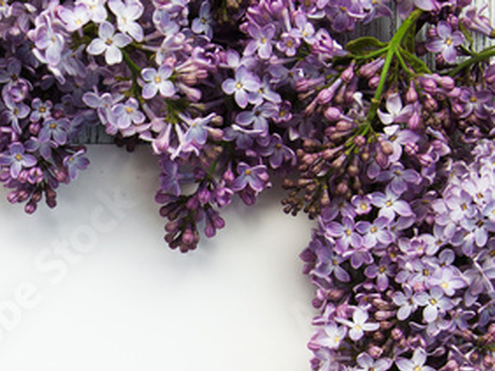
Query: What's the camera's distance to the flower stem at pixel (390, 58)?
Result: 45.6 cm.
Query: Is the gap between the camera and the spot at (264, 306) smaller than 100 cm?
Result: Yes.
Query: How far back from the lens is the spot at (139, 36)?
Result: 44.3 cm.
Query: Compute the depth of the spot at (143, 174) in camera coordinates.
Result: 49.9 cm.
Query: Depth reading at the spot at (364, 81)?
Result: 46.5 cm.
